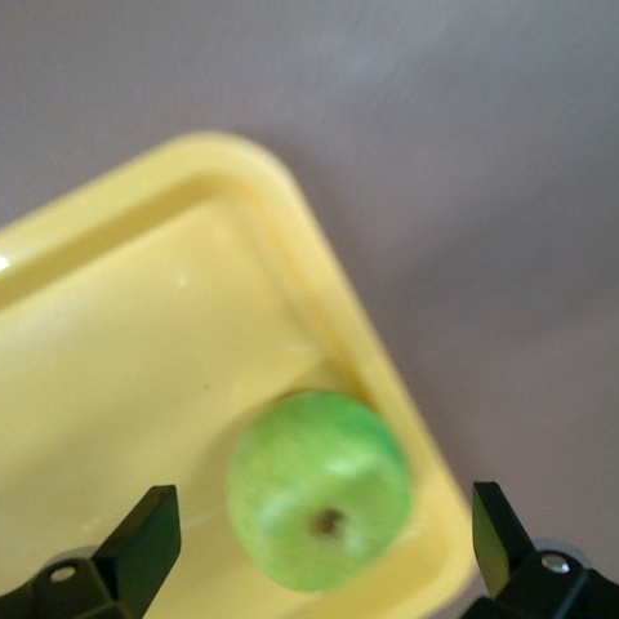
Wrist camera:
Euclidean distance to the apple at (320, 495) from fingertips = 31 millimetres
